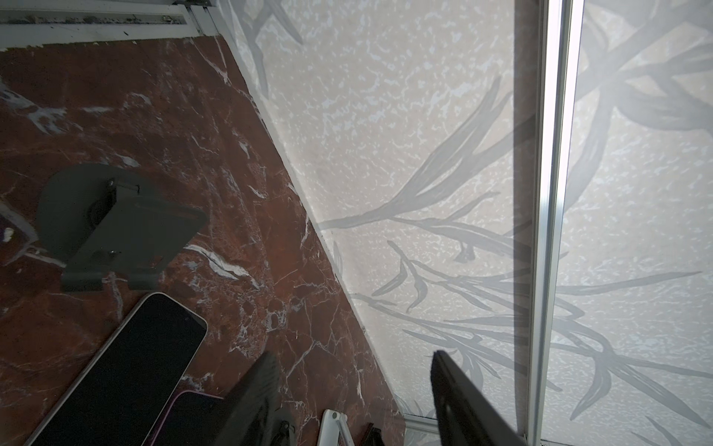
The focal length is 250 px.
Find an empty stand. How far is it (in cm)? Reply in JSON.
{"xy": [127, 228], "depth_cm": 17.0}
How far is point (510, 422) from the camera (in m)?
0.77
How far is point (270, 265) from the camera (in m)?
0.38
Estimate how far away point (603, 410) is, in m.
0.61
